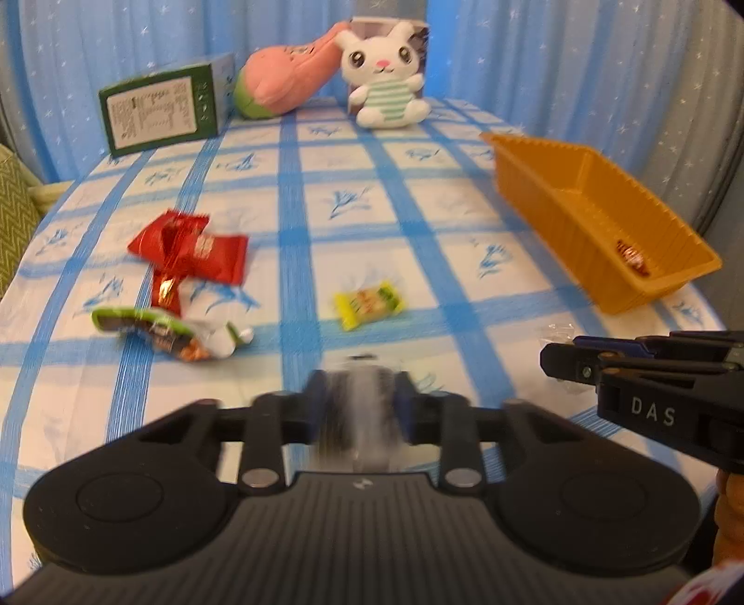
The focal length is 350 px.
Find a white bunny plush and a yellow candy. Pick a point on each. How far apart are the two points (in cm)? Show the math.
White bunny plush: at (388, 79), depth ≈ 45.2 cm
Yellow candy: at (368, 305), depth ≈ 23.5 cm
Offset across the image ≈ 33.2 cm
Depth offset = 45.2 − 23.5 = 21.7 cm
Distance = √(offset across the image² + depth offset²) = √(33.2² + 21.7²) = 39.7 cm
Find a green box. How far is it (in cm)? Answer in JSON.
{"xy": [163, 110], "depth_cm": 41.5}
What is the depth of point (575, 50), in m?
0.56
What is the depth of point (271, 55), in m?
0.48
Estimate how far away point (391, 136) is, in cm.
48.3
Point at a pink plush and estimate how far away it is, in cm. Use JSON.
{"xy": [284, 82], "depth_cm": 47.1}
